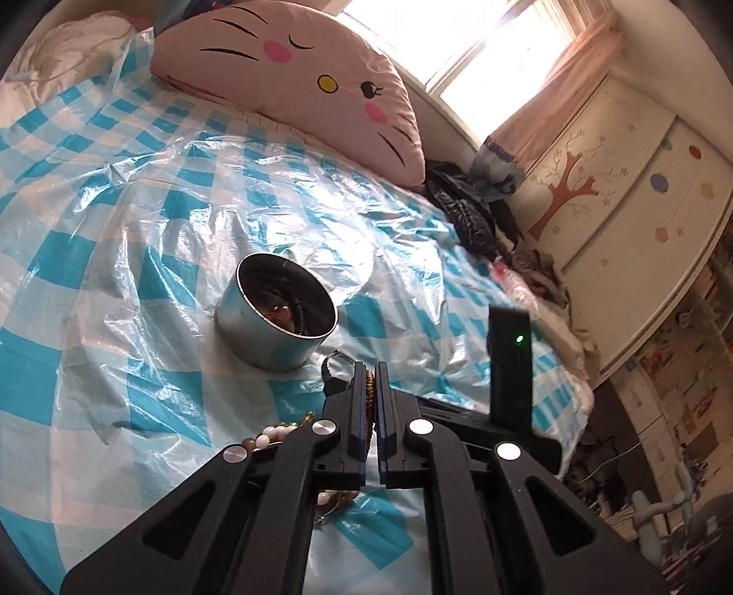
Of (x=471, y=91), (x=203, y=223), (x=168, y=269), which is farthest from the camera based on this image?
(x=471, y=91)

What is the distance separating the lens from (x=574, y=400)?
63.1 cm

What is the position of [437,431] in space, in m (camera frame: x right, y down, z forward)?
(0.021, 0.039, 0.074)

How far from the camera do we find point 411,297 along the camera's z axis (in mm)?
407

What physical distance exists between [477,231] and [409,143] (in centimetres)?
41.7

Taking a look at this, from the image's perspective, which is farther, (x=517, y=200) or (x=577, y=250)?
(x=517, y=200)

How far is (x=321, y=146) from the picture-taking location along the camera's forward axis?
0.783 meters

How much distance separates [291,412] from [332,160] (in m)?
0.750

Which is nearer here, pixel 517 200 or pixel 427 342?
pixel 427 342

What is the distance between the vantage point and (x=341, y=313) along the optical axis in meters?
0.321

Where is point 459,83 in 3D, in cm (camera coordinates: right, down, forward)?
(48.6, -111.8, 112.9)

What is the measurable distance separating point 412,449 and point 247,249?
0.919ft

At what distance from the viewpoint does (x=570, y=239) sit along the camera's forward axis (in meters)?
1.336

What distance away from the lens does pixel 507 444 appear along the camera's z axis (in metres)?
0.066

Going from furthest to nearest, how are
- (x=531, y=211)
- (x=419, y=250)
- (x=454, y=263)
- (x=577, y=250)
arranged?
(x=531, y=211) → (x=577, y=250) → (x=454, y=263) → (x=419, y=250)

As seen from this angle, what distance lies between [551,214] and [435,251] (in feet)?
4.332

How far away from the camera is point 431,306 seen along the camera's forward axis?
1.470 feet

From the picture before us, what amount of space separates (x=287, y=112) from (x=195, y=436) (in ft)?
2.860

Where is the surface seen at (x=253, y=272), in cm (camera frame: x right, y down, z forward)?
(-10.1, -2.3, 24.2)

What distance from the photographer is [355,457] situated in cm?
7.0

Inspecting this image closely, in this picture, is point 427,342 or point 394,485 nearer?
point 394,485

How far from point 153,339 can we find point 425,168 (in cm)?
118.2

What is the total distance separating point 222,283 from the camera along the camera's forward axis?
0.241 metres
